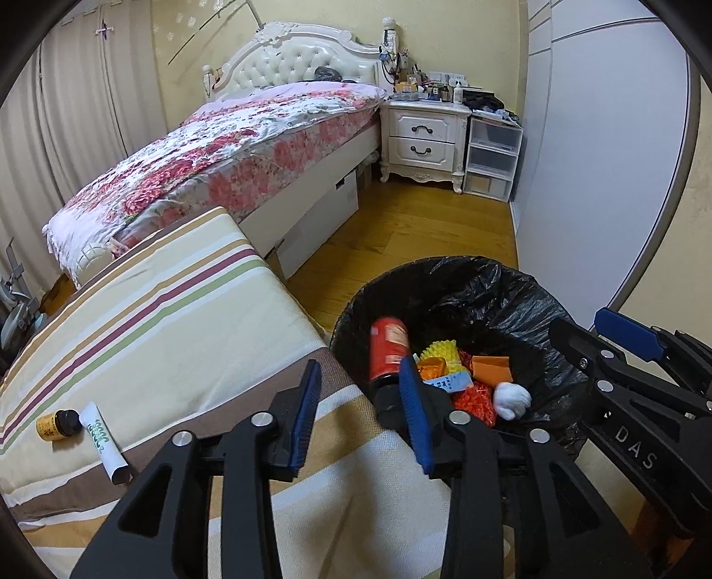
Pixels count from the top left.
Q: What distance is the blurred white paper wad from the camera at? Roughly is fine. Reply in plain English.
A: 24 cm or so.
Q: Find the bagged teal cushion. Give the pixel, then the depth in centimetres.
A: I can't tell, because I don't see any bagged teal cushion.
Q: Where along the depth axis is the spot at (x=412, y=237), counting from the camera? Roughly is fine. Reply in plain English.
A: Maybe 128 cm.
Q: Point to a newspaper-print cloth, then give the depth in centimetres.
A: I can't see the newspaper-print cloth here.
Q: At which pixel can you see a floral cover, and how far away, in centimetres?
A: (x=232, y=152), 60 cm
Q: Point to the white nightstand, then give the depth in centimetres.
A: (x=423, y=138), 139 cm
